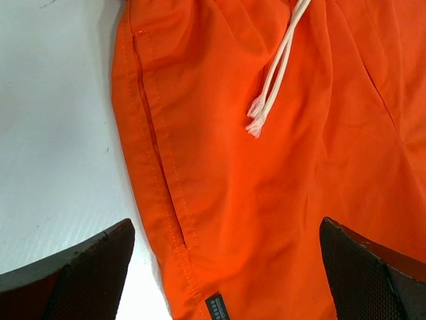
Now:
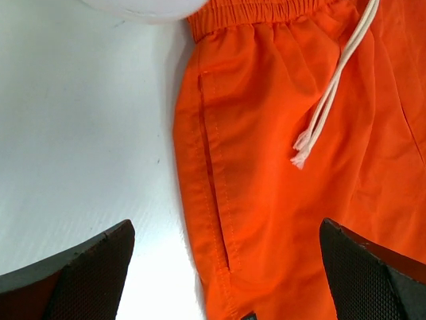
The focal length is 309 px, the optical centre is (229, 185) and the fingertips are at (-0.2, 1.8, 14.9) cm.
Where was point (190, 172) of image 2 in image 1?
[133, 142]
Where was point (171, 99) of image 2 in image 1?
[107, 67]
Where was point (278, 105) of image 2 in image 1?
[222, 65]
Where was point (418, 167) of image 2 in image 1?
[387, 135]
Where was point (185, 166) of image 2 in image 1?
[128, 137]
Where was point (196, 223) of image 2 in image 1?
[146, 198]
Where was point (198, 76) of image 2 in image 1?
[132, 36]
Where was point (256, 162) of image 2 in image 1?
[203, 128]
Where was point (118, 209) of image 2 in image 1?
[67, 203]
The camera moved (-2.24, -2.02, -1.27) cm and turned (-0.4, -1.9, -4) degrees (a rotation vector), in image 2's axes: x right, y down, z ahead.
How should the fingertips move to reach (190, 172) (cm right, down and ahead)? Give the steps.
Match in image 1: (133, 142)
Lens distortion: small
With the camera's turn undone = (133, 142) rotated by (0.4, 1.9, 4) degrees = (147, 134)
Disparity in x = 147 - 190 = -43 px
Pixels from centre = 147 - 229 = -82 px
Depth = (focal length * move right - pixels from centre * move ahead) / disparity = (309 * (-2.24) - (-82) * (-1.27)) / (-43) = (-692.16 - 104.14) / (-43) = -796.3 / (-43) = 18.5 cm
Right of the camera = (x - centre x) * depth / focal length = (190 - 229) * 18.5 / 309 = -2.3 cm
Down from the camera = (y - centre y) * depth / focal length = (172 - 185) * 18.5 / 309 = -0.8 cm
From the fingertips = (right, down, depth) - fingertips = (-2.3, -0.8, 18.5) - (-0.2, 1.8, 14.9) = (-2.1, -2.6, 3.6) cm
Between the fingers? no
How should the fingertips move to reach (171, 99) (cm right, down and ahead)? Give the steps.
Match in image 1: (107, 67)
Lens distortion: small
With the camera's turn undone = (107, 67) rotated by (0.4, 1.9, 4) degrees = (127, 58)
Disparity in x = 127 - 171 = -44 px
Pixels from centre = 127 - 229 = -102 px
Depth = (focal length * move right - pixels from centre * move ahead) / disparity = (309 * (-2.24) - (-102) * (-1.27)) / (-44) = (-692.16 - 129.54) / (-44) = -821.7 / (-44) = 18.7 cm
Right of the camera = (x - centre x) * depth / focal length = (171 - 229) * 18.7 / 309 = -3.5 cm
Down from the camera = (y - centre y) * depth / focal length = (99 - 185) * 18.7 / 309 = -5.2 cm
From the fingertips = (right, down, depth) - fingertips = (-3.5, -5.2, 18.7) - (-0.2, 1.8, 14.9) = (-3.3, -7.0, 3.8) cm
Between the fingers? no
